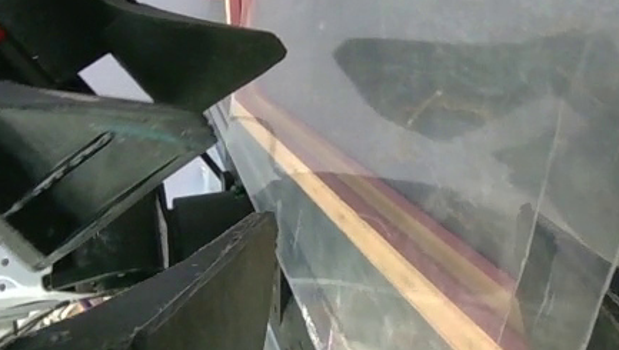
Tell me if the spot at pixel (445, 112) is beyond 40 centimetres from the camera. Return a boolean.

False

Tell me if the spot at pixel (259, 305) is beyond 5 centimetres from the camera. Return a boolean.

True

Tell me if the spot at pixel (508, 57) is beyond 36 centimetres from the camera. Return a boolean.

False

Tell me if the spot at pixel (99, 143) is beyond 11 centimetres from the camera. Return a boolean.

True

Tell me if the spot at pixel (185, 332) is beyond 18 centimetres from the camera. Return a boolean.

False

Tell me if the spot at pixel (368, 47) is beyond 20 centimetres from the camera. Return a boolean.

True

